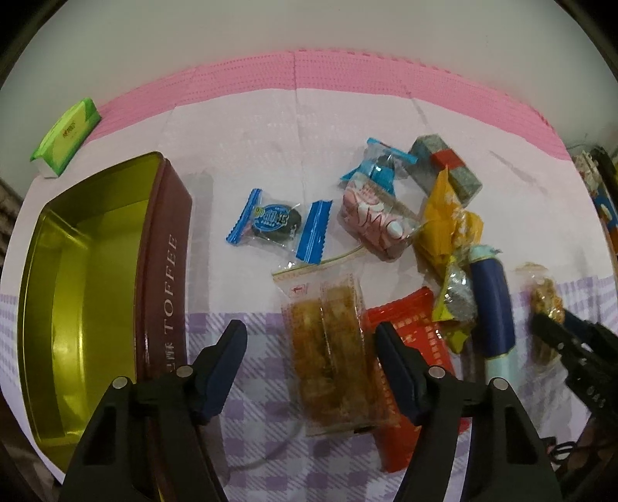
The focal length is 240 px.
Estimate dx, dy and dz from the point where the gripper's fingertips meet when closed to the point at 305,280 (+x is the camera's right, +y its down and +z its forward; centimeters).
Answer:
(-0.3, -2.3, 1.1)

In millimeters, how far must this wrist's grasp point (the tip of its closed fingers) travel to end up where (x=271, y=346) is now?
28

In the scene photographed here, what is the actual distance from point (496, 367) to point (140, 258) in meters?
0.203

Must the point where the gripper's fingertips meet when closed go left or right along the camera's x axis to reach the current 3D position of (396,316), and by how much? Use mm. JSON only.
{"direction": "right", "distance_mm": 51}

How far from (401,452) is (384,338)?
3.29 inches

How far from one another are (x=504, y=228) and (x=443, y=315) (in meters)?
0.137

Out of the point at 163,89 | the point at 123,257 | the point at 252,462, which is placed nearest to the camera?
the point at 252,462

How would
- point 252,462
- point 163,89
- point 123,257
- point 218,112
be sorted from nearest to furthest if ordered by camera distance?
point 252,462 → point 123,257 → point 218,112 → point 163,89

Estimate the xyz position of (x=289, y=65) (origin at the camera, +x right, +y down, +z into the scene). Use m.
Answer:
(-0.029, -0.275, 0.251)

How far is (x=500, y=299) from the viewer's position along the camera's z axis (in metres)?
0.110

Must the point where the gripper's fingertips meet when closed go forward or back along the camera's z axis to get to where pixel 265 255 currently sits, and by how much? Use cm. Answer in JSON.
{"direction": "forward", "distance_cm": 2.3}

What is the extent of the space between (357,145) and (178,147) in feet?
0.573

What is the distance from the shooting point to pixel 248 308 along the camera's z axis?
141 millimetres

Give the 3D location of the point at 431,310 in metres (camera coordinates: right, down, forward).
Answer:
(0.074, 0.030, 0.130)

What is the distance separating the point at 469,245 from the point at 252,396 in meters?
0.165

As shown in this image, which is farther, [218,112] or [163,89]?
[163,89]

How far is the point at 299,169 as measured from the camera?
7.08 inches

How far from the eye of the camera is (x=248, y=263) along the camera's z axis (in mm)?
151

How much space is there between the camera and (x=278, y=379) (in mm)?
126

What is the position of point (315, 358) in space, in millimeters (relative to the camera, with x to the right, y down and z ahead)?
(3, 49, 113)

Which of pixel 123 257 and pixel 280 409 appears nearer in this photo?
pixel 280 409

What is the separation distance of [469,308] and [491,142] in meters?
0.249

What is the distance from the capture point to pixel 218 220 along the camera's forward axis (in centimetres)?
16.3

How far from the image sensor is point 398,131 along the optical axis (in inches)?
7.99

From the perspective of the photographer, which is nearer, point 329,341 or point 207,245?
point 329,341

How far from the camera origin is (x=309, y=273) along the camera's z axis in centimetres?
14.5

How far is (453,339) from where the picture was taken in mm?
126
